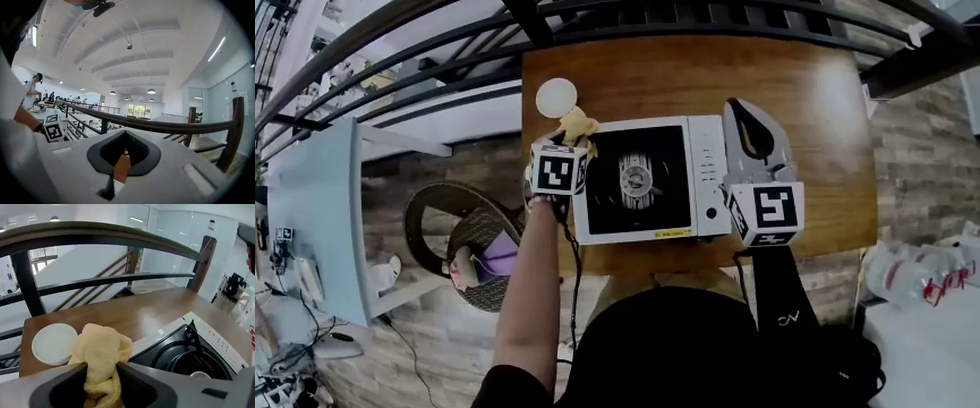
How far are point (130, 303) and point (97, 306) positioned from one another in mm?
136

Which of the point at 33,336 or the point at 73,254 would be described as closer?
the point at 33,336

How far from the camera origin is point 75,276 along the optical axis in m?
1.69

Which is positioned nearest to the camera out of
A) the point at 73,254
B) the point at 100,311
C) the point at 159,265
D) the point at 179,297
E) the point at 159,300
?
the point at 100,311

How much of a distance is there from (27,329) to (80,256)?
1.77m

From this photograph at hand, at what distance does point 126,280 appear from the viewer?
54.9cm

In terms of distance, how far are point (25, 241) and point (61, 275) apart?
161.5 centimetres

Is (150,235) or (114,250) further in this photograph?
(114,250)

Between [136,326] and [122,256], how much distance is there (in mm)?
2114

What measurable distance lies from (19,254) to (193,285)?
1.64 meters

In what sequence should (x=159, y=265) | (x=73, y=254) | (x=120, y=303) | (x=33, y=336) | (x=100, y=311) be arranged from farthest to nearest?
(x=159, y=265)
(x=73, y=254)
(x=120, y=303)
(x=100, y=311)
(x=33, y=336)

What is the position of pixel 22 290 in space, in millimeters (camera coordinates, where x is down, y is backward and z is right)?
(-65, -246, -374)

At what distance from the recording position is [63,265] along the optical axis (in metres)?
1.47

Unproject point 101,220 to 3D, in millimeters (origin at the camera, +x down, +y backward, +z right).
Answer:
(-3055, -2976, -747)

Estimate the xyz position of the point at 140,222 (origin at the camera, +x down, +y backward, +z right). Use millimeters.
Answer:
(-2908, -3139, 587)

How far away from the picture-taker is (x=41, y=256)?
14.749 ft

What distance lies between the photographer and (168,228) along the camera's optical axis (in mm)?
3174

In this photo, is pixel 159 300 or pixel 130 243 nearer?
pixel 130 243

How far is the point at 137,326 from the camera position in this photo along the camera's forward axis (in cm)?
33.0

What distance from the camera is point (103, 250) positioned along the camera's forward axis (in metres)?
1.83

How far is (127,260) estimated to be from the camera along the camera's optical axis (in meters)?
2.25

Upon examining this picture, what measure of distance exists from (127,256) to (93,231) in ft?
6.75

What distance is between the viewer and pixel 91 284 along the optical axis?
431 mm
